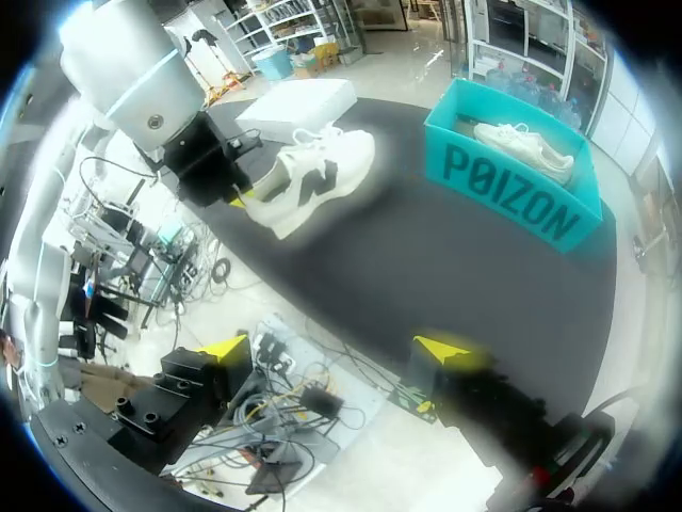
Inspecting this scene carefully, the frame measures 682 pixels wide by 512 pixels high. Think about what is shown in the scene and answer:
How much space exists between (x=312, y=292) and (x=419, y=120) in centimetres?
58.7

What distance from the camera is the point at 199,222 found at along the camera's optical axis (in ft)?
6.148

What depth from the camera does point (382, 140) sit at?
0.562 m

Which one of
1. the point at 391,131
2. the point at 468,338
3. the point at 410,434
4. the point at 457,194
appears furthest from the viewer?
the point at 410,434

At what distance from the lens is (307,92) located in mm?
619

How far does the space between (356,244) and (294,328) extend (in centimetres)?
84.4

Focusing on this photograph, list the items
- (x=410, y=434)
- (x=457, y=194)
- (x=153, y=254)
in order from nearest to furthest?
(x=457, y=194), (x=410, y=434), (x=153, y=254)

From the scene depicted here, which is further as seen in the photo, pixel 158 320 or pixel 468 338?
pixel 158 320

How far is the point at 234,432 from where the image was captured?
0.723 metres

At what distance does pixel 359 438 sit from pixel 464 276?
40.63 inches

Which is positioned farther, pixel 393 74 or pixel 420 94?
pixel 393 74

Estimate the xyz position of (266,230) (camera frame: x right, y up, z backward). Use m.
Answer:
(-0.171, 0.071, -0.557)

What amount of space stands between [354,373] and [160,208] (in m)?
3.081

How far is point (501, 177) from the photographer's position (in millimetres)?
315

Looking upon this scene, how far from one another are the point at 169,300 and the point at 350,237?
6.446ft

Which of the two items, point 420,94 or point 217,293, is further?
point 420,94

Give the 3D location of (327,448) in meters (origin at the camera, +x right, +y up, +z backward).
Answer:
(-0.026, -0.851, -0.746)

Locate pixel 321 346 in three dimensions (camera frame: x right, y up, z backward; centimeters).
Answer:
(-6.2, -43.9, -107.6)

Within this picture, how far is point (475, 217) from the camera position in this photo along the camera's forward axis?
16.06 inches

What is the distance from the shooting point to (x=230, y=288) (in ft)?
4.869

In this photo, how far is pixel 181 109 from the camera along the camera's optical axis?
0.141 metres

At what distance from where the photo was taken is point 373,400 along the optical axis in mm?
899

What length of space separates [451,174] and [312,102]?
0.466 metres
